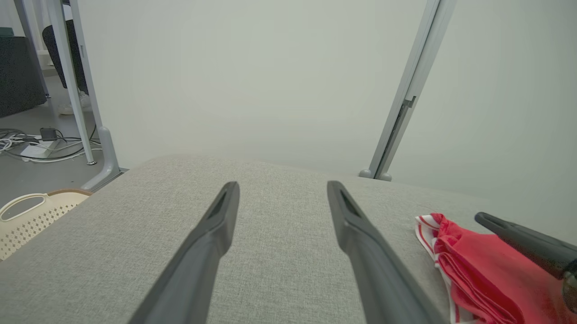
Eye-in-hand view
How far back from the lens is the garment at [487, 265]? No need to be exact. Reply in plain English.
The distance from the camera to the garment at [487, 265] is 203 mm.
Determine whether the spot at [460, 243] is positioned farther from the camera than the spot at [274, 204]. Reply YES or NO.
NO
Need to know if the spot at [152, 236] is further from the camera than the spot at [112, 13]. Reply YES or NO.
NO
Estimate how far from the lens the spot at [450, 13] is. No need to be exact. Reply in plain English.
In camera coordinates, the spot at [450, 13] has a depth of 524 mm.
